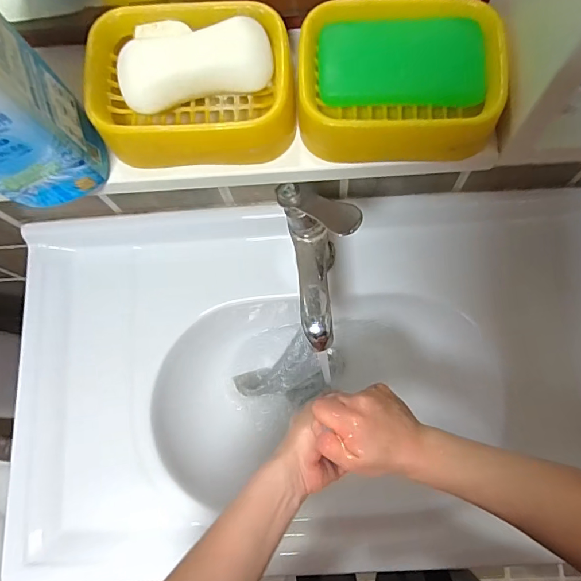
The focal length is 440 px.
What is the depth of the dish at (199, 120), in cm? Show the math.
Edge pixels: (83, 84), (294, 84)
Physical size ≈ 12.9 cm
Size in the image = 294 - 83 = 211 px
Distance from the camera = focal length · physical size / size in the image = 440 · 12.9 / 211 = 26.9 cm
